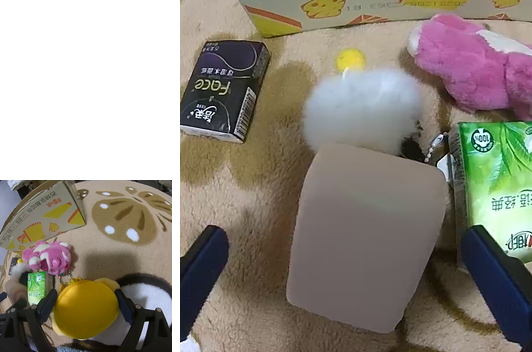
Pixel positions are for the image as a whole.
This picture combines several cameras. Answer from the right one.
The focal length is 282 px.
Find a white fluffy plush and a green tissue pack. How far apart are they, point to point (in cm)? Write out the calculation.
White fluffy plush: at (363, 110), depth ≈ 11.8 cm
Green tissue pack: at (508, 186), depth ≈ 11.5 cm
Difference in the image plane ≈ 7.7 cm
Depth difference = 11.8 - 11.5 = 0.3 cm
Straight-line distance = √(difference in the image plane² + depth difference²) = √(7.7² + 0.3²) = 7.7 cm
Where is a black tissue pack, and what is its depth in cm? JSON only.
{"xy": [220, 89], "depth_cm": 15.5}
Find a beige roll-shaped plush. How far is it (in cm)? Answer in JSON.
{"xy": [368, 236], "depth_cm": 9.1}
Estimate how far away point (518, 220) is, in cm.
11.0
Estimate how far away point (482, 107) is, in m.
0.140
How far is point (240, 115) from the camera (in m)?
0.154
